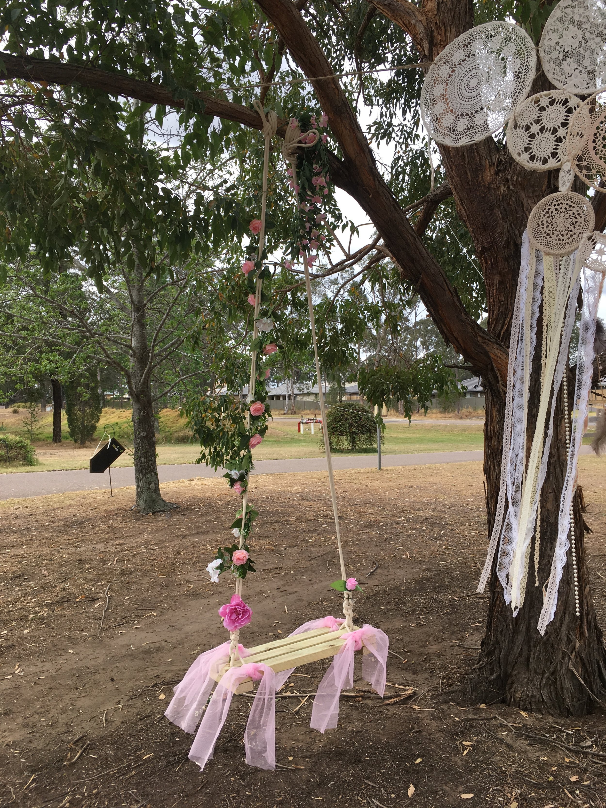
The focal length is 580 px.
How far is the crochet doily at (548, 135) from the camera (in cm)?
159.5
